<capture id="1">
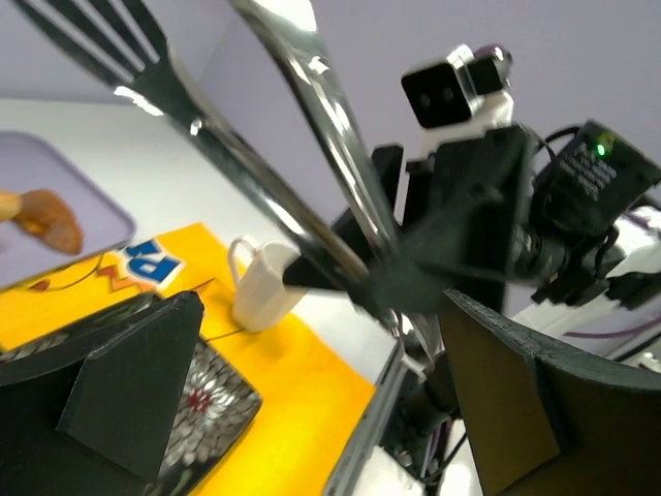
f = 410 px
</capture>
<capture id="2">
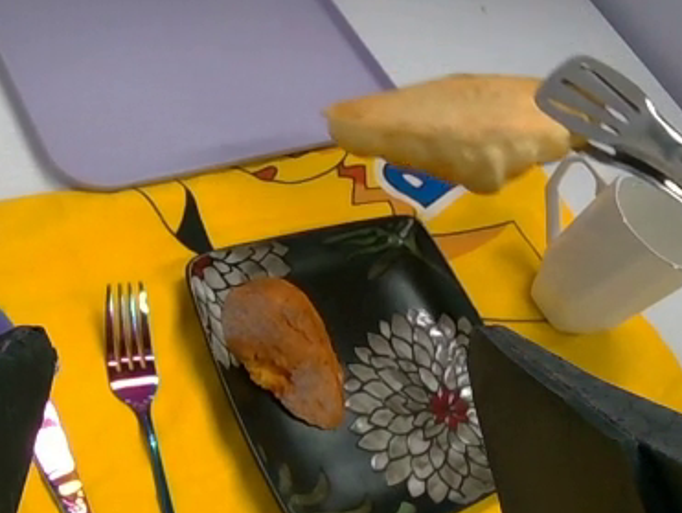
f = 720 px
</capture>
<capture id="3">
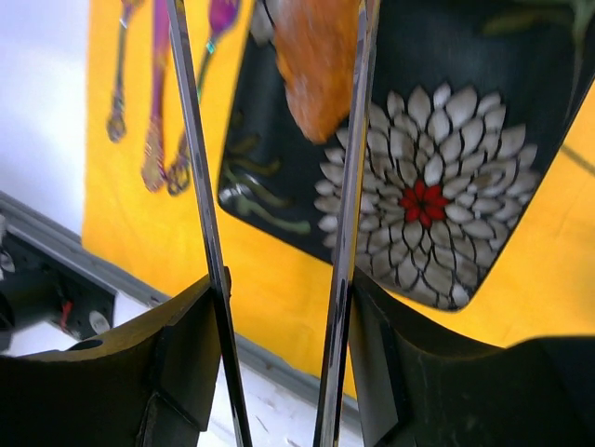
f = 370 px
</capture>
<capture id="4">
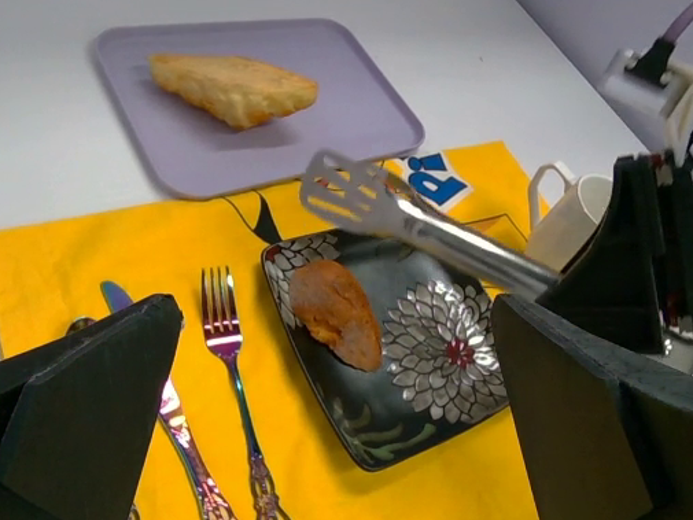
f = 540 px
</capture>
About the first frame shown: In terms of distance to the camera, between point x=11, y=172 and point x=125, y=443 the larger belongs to point x=11, y=172.
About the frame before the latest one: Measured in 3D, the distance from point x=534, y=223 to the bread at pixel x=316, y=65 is 0.157 meters.
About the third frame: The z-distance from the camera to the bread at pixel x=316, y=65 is 0.219 meters.
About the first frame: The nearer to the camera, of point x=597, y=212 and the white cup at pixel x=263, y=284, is point x=597, y=212.
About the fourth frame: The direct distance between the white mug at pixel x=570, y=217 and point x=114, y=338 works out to 0.446 meters.
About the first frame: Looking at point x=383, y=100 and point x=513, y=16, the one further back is point x=383, y=100.
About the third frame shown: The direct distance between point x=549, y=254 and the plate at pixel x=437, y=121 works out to 0.101 meters.
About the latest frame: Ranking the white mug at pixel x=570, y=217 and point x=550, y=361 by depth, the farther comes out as the white mug at pixel x=570, y=217.
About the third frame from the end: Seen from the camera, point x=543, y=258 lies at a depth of 0.555 meters.
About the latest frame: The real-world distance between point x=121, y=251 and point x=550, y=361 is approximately 0.374 meters.
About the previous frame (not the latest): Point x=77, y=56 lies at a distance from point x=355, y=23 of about 0.272 meters.
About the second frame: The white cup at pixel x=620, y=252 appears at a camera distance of 0.483 meters.
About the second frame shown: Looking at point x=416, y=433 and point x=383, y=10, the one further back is point x=383, y=10.
